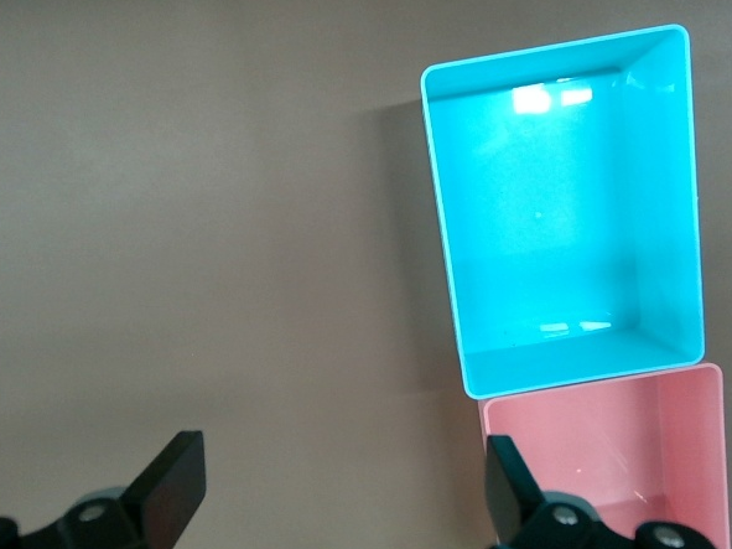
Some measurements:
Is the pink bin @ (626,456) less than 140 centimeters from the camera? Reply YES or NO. YES
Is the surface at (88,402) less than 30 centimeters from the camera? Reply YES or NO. NO
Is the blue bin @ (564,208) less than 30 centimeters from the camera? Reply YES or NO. NO
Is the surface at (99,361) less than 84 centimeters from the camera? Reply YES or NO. YES
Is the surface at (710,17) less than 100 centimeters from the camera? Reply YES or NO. YES
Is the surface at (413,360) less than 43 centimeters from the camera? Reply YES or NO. NO
